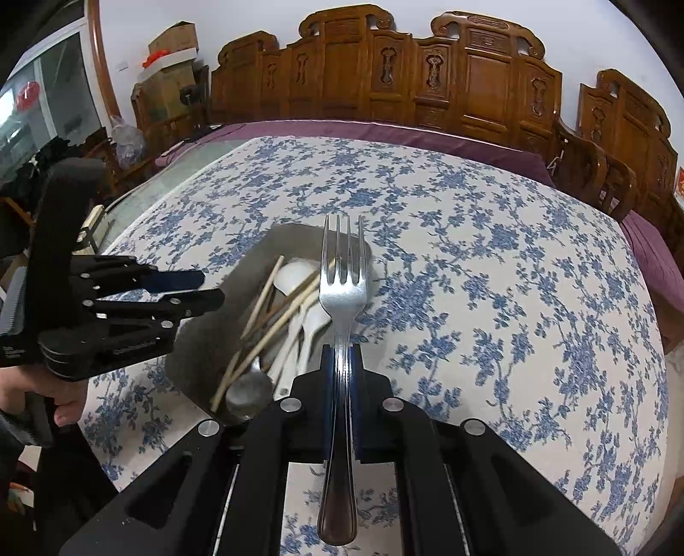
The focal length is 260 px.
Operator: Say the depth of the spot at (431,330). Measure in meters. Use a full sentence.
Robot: The range from the camera to the spot at (431,330) is 0.249 meters.
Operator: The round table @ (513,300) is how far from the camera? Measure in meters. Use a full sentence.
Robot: Along the camera's viewing axis, the round table @ (513,300) is 0.261 meters out.
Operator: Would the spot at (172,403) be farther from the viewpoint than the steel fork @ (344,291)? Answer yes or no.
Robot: yes
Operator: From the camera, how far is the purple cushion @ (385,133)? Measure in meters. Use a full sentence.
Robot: Measured from the camera, the purple cushion @ (385,133) is 0.944 meters away.
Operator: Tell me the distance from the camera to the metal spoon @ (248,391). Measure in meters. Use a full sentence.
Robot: From the viewpoint of this photo, the metal spoon @ (248,391) is 0.211 meters away.
